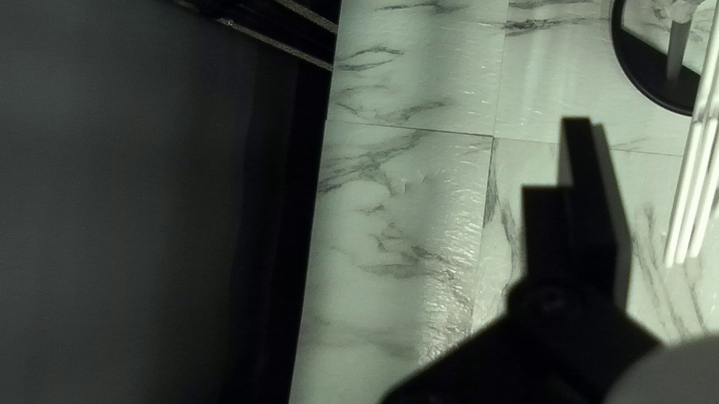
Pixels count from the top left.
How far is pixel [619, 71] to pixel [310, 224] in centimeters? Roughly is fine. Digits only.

32

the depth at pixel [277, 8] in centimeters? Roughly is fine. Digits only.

84

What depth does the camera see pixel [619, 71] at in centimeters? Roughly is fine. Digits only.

64

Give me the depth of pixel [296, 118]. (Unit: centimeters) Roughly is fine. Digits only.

90

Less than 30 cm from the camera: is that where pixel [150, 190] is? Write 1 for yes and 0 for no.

0

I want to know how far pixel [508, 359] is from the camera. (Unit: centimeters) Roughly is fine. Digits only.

11

